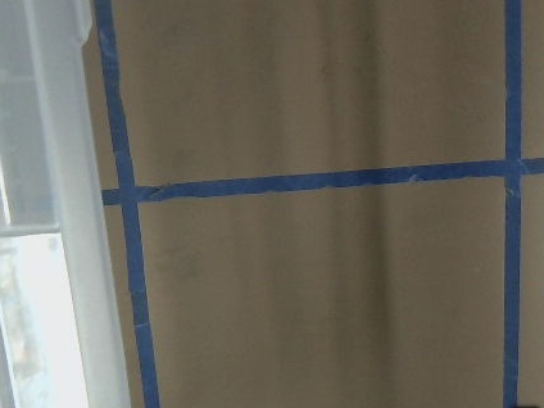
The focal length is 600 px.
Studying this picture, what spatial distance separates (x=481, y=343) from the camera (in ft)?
1.28

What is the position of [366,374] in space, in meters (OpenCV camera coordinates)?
(0.062, 0.112, 0.393)

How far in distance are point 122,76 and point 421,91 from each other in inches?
7.02

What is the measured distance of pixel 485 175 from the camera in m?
0.37

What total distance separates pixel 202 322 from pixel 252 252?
0.06 metres

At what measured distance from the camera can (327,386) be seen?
15.53 inches

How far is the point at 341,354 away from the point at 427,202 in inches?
4.49

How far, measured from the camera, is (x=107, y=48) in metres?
0.35

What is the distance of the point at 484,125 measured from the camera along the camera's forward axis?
0.36 meters

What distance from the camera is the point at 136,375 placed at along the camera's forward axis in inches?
15.37

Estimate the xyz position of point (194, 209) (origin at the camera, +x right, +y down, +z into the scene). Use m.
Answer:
(-0.048, 0.004, 0.370)

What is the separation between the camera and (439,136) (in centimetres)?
36.4

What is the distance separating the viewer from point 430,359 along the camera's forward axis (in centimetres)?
39.2

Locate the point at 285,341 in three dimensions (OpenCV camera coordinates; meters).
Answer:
(0.009, 0.090, 0.388)

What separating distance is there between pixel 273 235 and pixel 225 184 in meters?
0.04

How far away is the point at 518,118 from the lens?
0.36 meters

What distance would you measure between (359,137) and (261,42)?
0.268 feet

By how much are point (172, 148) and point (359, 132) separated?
0.374 feet
